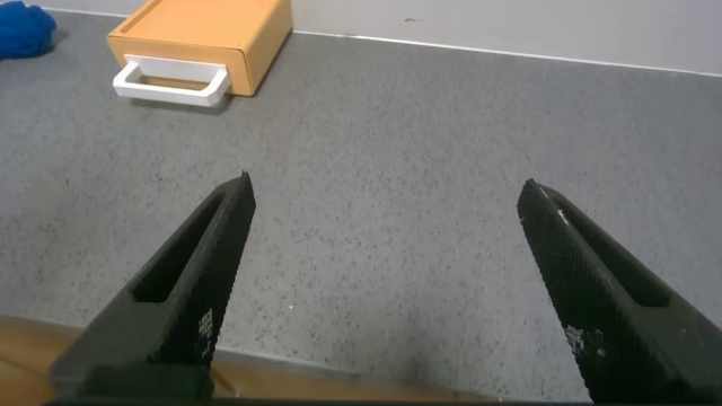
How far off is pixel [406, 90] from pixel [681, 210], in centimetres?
38

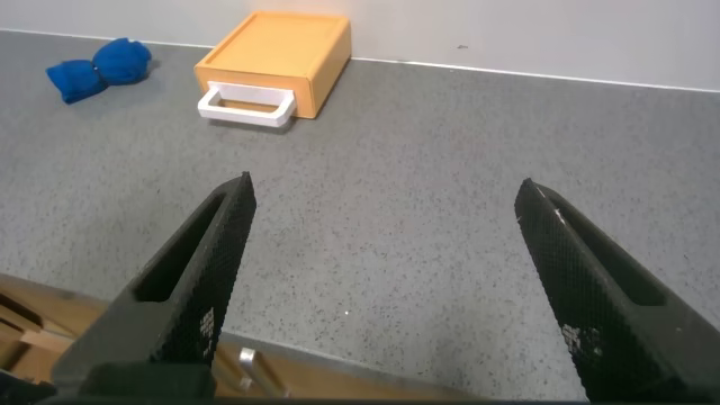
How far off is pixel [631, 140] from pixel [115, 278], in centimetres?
71

